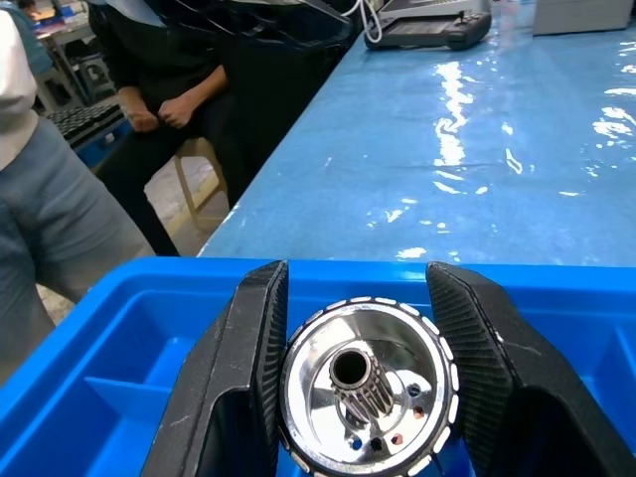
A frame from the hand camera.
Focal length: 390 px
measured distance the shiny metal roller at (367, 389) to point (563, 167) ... 30.4 cm.
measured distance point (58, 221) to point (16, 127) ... 15.7 cm.
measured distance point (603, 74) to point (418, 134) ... 23.3 cm.
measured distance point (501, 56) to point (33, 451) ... 62.5 cm.
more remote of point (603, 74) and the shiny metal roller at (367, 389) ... Point (603, 74).
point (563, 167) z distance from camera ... 29.8 cm.
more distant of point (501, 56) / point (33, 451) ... Point (501, 56).
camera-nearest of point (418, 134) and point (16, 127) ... Point (418, 134).
